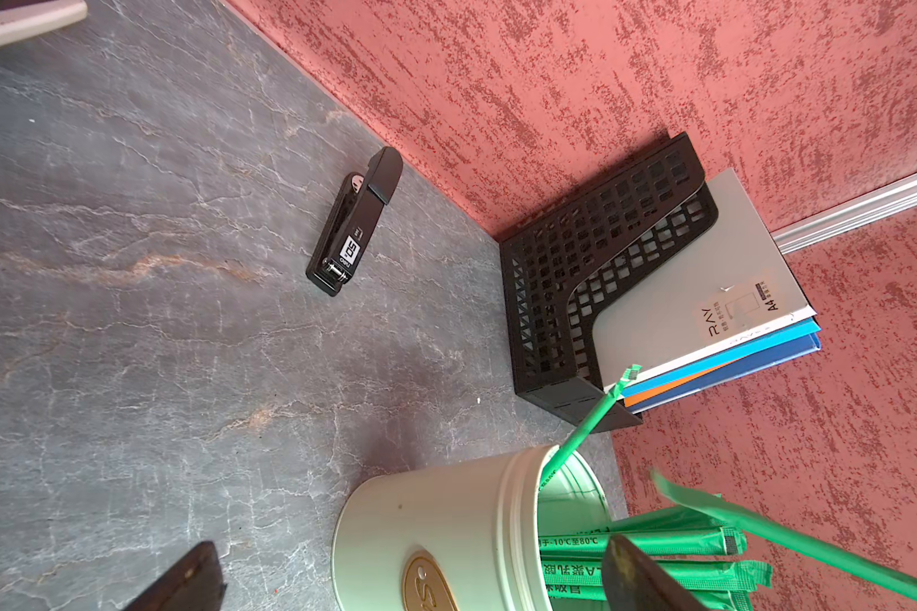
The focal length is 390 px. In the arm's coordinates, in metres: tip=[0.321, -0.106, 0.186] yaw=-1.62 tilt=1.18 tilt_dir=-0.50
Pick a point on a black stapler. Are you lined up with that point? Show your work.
Black stapler: at (367, 191)
Spot straight below the gripper: (170, 566)
Offset right in the picture ≈ 0.068 m
Offset up in the picture ≈ 0.277 m
Picture right, in the arm's axes = (cos(yaw), sin(yaw)) = (cos(-1.62), sin(-1.62)) = (-0.049, -0.999)
Picture up, in the arm's axes = (-sin(yaw), cos(yaw)) = (0.999, -0.049)
Move = offset right × picture right + offset up × picture up = 0.068 × (-0.049, -0.999) + 0.277 × (0.999, -0.049) = (0.273, -0.082) m
New position = tip + move = (0.321, -0.106) + (0.273, -0.082) = (0.594, -0.188) m
Length of the move = √(0.273² + (-0.082)²) = 0.285 m
Lined up (within 0.02 m)? 0.285 ≥ 0.02, so no
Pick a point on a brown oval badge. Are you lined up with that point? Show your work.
Brown oval badge: at (424, 590)
Spot straight below the gripper: (170, 566)
Offset right in the picture ≈ 0.104 m
Offset up in the picture ≈ -0.011 m
Picture right, in the arm's axes = (cos(yaw), sin(yaw)) = (cos(-1.62), sin(-1.62)) = (-0.049, -0.999)
Picture up, in the arm's axes = (-sin(yaw), cos(yaw)) = (0.999, -0.049)
Move = offset right × picture right + offset up × picture up = 0.104 × (-0.049, -0.999) + (-0.011) × (0.999, -0.049) = (-0.016, -0.103) m
New position = tip + move = (0.321, -0.106) + (-0.016, -0.103) = (0.305, -0.209) m
Length of the move = √((-0.016)² + (-0.103)²) = 0.104 m
Lined up (within 0.02 m)? 0.104 ≥ 0.02, so no
